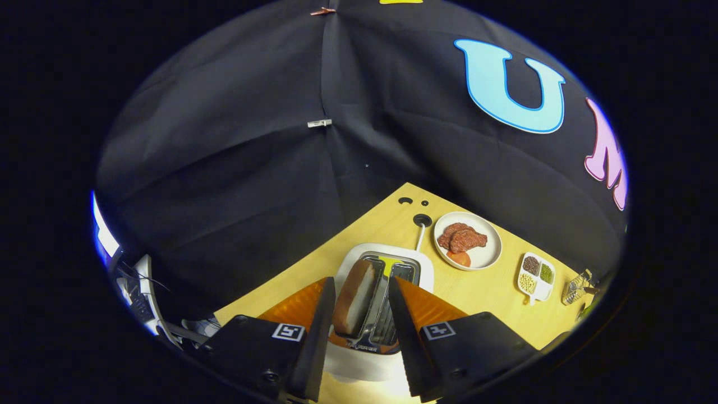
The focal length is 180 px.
> How far is the yellow wooden table @ x=482, y=291 from me, looking through this camera, in inches? Use a full sentence.
From the viewpoint of this photo, the yellow wooden table @ x=482, y=291 is 12.4 inches away.
> Tell me the distance between the camera and the white toaster @ x=425, y=268. Use inches. Use a full sentence.
From the viewpoint of this photo, the white toaster @ x=425, y=268 is 8.4 inches away.
> In this image, is the white plate @ x=491, y=255 over 40 inches away from the camera?
No
> Where along the depth axis is the surface at x=230, y=252, counting from the camera, in inches? Use a full sentence.
The surface at x=230, y=252 lies at roughly 22.9 inches from the camera.
> Estimate how far from the lens the surface at x=288, y=171 is. Use inches. Use a full sentence.
Relative to the camera, the surface at x=288, y=171 sits at a depth of 26.4 inches.
> Distance of the surface at x=305, y=171 from camera < 10 inches?
No
> Depth check: which is nearer the camera, the surface at x=328, y=185 or the surface at x=417, y=140? Use a full sentence.
Of the surface at x=328, y=185 and the surface at x=417, y=140, the lower depth value goes to the surface at x=417, y=140.
> Report the depth value at the surface at x=471, y=318. Use inches. Use a full sentence.
From the lens, the surface at x=471, y=318 is about 2.5 inches away.
